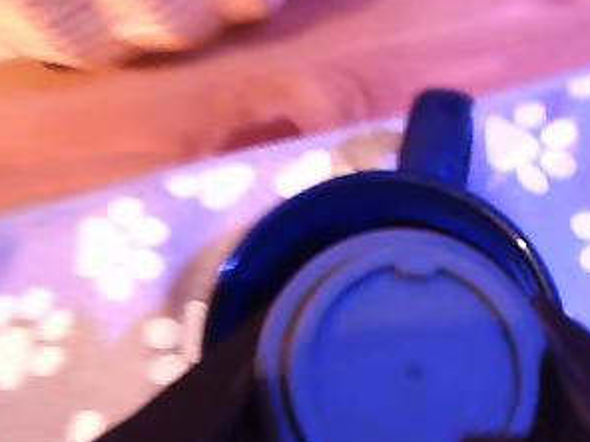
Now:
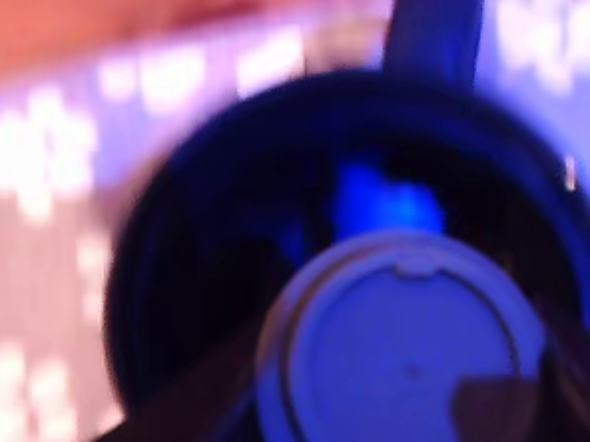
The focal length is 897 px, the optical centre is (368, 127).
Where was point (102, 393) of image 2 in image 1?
out of view
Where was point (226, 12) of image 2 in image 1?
[269, 131]
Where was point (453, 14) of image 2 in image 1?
[451, 137]
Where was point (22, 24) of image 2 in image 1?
[105, 140]
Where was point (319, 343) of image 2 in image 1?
moved
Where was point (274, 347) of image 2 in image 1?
on the gripper
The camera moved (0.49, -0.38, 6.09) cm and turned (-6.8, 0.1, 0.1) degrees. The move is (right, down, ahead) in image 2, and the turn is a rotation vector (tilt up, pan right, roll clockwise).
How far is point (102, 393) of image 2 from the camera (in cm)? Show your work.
Match in image 1: out of view, so can't triangulate
Depth ≈ 23.1 cm
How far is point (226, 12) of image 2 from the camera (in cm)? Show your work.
Match in image 1: (269, 131)
Lens distortion: small
Corrected for the turn = (269, 131) rotated by (6.8, -0.1, -0.1) degrees = (267, 24)
Shift in x = 267 - 226 = 41 px
Pixels from centre = 267 - 368 = -101 px
Depth = (focal length * move right - pixels from centre * move ahead) / shift = (897 * 0.49 - (-101) * 6.09) / 41 = (439.53 - (-615.09)) / 41 = 1054.62 / 41 = 25.7 cm
